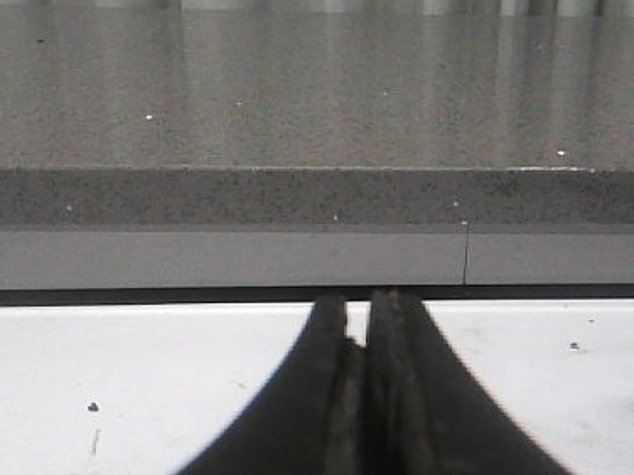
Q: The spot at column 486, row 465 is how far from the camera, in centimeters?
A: 7.6 centimeters.
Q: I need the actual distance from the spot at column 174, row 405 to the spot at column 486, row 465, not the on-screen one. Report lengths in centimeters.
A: 40.1 centimeters.
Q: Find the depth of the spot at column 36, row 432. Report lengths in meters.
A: 0.441 meters.
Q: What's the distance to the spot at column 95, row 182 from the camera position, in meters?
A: 0.527 meters.
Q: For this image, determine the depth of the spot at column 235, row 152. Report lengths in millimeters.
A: 551 millimeters.
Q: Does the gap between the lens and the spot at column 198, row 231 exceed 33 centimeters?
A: Yep.
